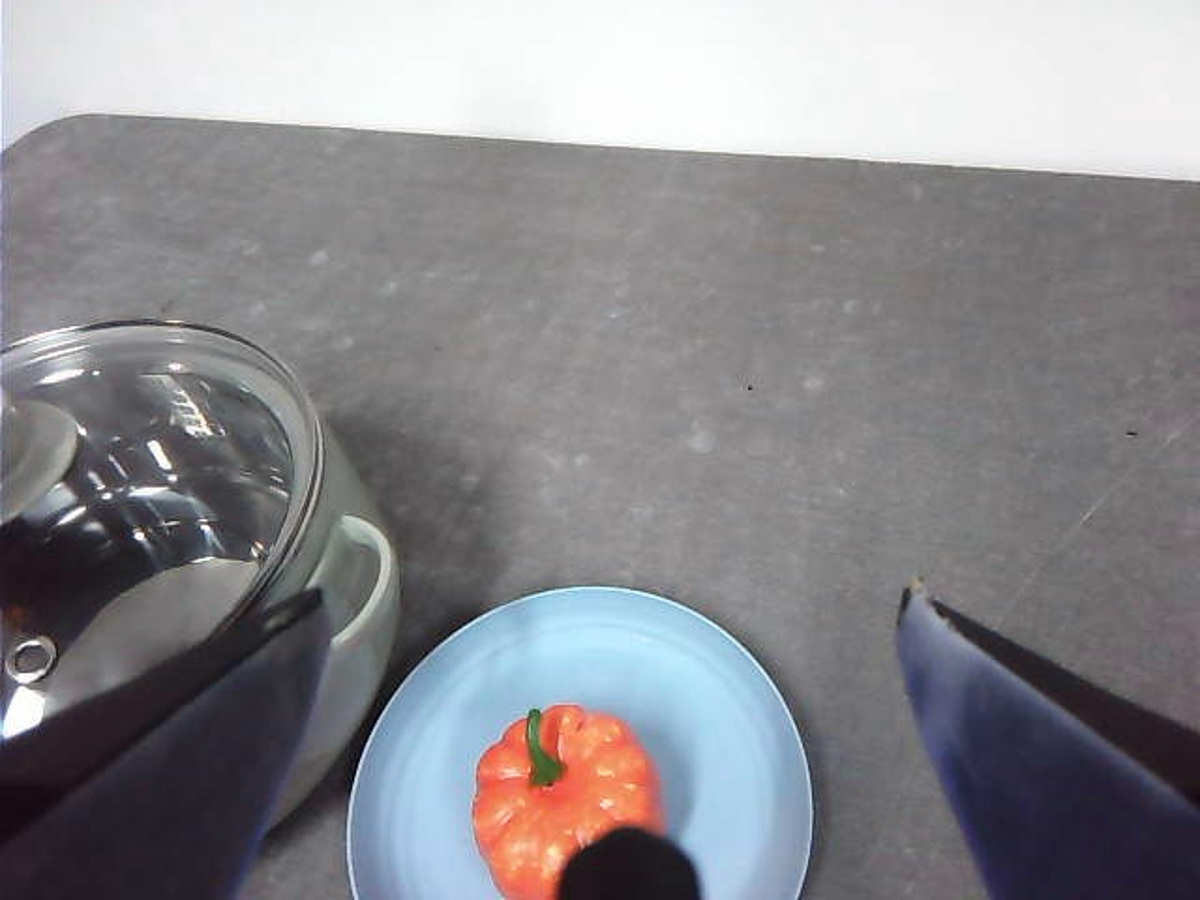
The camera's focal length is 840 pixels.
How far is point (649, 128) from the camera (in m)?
0.764
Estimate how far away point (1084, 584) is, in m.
0.439
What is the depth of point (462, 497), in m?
0.513
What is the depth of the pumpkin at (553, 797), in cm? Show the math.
Actual size ≈ 7.4 cm
Edge pixels: (478, 847), (639, 741)
Apparent size = sqrt((639 - 478)^2 + (847 - 741)^2) = 193 px
Distance = focal length * actual size / apparent size = 840 * 7.4 / 193 = 32.2 cm
